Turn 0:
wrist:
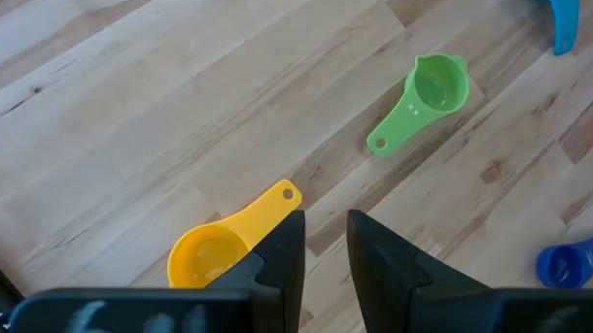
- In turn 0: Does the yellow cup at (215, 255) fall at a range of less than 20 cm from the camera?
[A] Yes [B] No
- B
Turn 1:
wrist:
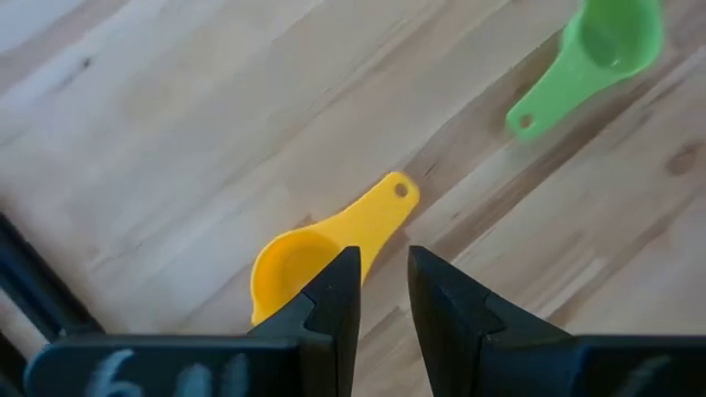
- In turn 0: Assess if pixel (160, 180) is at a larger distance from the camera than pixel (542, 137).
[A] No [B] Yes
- A
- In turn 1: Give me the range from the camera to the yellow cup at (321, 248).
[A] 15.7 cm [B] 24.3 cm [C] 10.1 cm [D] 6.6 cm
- B
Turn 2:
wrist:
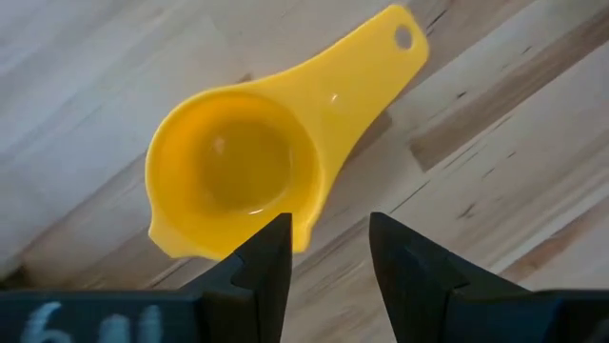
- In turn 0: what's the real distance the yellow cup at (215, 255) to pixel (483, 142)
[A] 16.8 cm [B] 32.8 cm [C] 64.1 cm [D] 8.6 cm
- B
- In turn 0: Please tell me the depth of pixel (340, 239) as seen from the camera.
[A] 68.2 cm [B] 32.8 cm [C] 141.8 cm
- B
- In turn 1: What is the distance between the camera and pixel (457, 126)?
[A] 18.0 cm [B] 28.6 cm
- B
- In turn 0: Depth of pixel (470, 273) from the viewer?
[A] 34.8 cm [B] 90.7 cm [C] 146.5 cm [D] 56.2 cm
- A
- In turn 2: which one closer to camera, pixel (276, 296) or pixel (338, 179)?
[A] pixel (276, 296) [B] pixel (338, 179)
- A
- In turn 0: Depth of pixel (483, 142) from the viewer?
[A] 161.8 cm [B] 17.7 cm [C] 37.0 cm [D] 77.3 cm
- C
